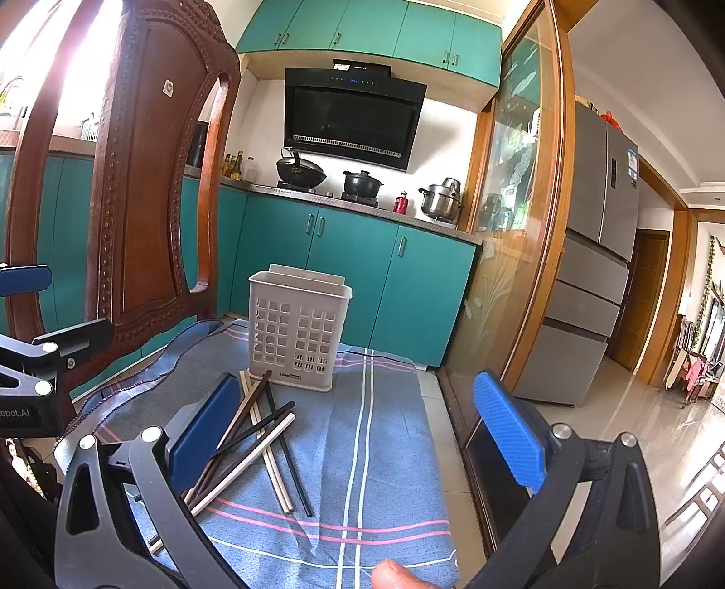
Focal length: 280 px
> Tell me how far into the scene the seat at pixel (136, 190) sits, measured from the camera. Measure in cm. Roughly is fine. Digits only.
24
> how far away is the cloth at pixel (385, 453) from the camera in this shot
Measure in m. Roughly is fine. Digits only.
0.28
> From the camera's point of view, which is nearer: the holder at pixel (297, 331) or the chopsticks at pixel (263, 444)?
chopsticks
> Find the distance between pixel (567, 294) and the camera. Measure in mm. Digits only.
1183
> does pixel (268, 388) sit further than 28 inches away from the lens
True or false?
false
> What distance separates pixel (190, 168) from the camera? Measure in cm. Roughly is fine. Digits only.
84
